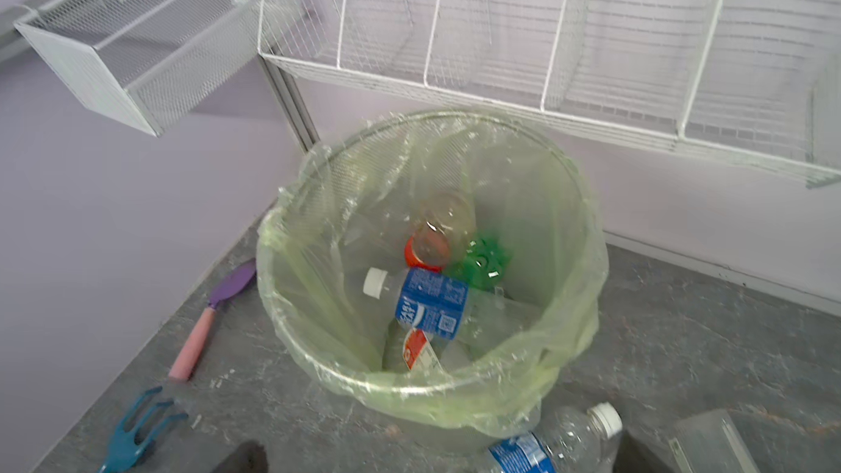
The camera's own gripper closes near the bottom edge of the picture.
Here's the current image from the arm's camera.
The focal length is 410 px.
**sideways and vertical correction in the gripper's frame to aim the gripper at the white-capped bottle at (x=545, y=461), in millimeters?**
Shift 110 millimeters to the right and 294 millimeters down.

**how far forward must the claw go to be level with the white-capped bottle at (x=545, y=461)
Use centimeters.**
About 20.9 centimeters.

